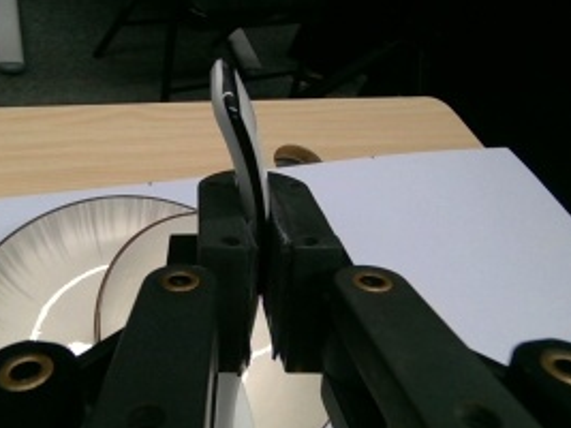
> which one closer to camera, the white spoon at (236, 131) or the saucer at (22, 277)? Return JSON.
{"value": "white spoon"}
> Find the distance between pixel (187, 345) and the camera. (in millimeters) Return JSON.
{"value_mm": 60}
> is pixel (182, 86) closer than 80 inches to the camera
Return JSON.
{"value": true}
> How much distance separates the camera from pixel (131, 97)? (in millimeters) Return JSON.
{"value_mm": 1285}
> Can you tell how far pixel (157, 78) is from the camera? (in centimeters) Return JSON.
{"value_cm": 137.2}
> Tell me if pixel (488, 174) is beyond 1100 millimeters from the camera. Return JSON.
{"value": false}
